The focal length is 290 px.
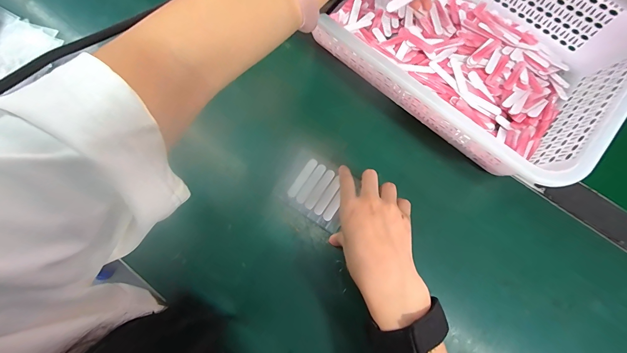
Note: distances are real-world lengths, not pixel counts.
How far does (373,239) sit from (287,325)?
6.05 inches

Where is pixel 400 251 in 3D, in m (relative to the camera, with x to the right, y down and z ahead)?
(0.068, 0.058, 0.228)

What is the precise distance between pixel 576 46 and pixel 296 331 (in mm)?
492

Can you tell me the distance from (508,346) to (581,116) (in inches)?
10.17

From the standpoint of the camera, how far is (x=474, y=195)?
34.3cm

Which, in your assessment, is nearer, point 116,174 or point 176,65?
point 116,174

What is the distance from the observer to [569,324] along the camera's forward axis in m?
0.311

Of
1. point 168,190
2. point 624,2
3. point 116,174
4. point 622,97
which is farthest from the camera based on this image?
point 624,2

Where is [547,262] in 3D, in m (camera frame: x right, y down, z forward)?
(0.261, 0.096, 0.326)

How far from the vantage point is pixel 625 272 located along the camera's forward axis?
32.6 cm

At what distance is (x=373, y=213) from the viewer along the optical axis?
0.835ft

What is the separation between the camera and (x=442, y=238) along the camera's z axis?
1.104 feet

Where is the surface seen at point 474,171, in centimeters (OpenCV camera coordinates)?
(19.1, -0.6, 34.9)

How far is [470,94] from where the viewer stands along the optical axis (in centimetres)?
36.7

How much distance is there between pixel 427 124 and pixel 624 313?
289mm

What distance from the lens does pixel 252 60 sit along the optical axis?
0.215 metres

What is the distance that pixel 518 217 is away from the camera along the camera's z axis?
1.100 ft

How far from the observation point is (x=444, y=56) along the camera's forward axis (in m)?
0.379

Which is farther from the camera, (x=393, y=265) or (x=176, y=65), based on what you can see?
(x=393, y=265)

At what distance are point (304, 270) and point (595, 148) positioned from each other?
12.05 inches

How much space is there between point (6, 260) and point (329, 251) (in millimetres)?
259

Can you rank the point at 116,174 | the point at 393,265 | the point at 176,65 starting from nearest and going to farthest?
the point at 116,174 → the point at 176,65 → the point at 393,265

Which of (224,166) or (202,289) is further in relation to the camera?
(224,166)
